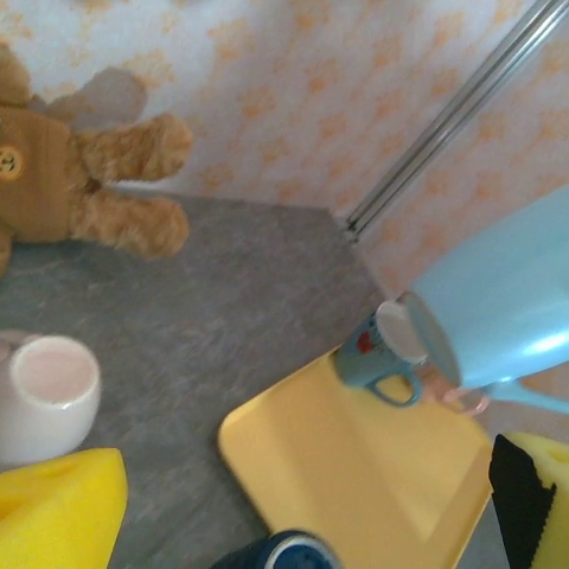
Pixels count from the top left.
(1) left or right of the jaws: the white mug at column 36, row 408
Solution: Going by the photo, left.
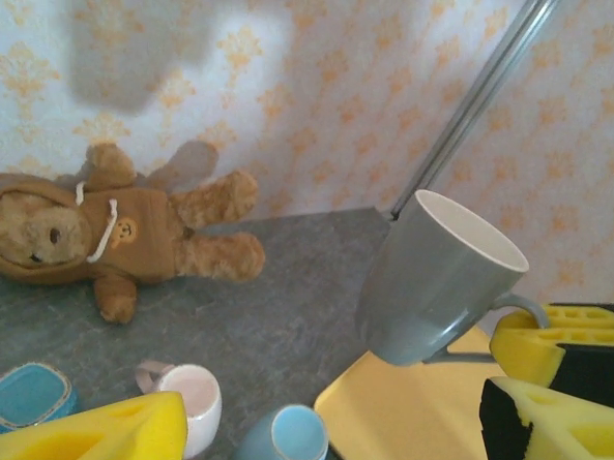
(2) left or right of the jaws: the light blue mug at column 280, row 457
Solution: Going by the photo, left.
